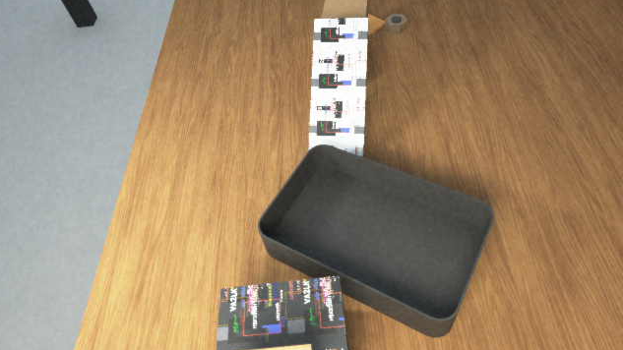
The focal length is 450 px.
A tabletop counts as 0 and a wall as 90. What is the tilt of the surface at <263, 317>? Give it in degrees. 0
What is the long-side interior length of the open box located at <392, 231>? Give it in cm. 22.0
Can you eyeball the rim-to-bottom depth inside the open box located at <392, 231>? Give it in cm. 4.6
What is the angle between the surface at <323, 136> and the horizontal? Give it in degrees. 34
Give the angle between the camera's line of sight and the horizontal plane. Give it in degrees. 52
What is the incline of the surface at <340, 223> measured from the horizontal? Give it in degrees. 0
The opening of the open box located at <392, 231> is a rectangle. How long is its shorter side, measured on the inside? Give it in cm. 14.0
